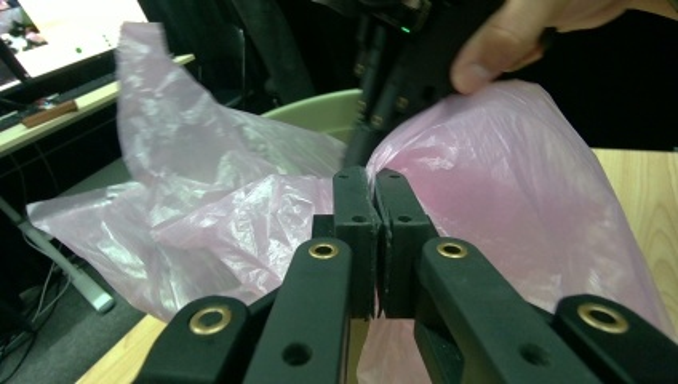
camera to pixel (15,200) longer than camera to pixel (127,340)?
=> Yes.
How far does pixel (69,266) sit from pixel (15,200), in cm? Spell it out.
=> Thirty-six centimetres.
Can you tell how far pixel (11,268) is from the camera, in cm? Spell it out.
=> One hundred fifty-seven centimetres.
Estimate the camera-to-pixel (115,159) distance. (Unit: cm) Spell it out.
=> One hundred eighty-one centimetres.
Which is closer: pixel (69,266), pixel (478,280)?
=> Pixel (478,280).
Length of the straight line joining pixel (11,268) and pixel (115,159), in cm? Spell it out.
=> Sixty-five centimetres.
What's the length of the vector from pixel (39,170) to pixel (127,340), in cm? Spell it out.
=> One hundred sixty-seven centimetres.
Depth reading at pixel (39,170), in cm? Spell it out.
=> One hundred fifty-nine centimetres.
